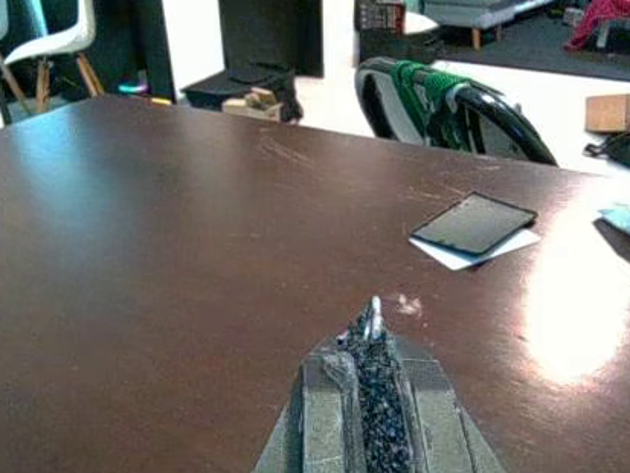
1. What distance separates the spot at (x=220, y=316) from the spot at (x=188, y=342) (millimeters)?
Approximately 29 millimeters.
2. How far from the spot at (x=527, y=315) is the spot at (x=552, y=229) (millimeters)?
About 118 millimeters apart.
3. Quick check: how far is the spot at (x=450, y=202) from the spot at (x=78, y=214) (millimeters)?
roughly 301 millimeters
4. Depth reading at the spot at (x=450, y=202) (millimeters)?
The spot at (x=450, y=202) sits about 493 millimeters away.
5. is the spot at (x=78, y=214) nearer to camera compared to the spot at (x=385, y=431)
no
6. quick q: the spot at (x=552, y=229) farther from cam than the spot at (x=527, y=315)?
yes
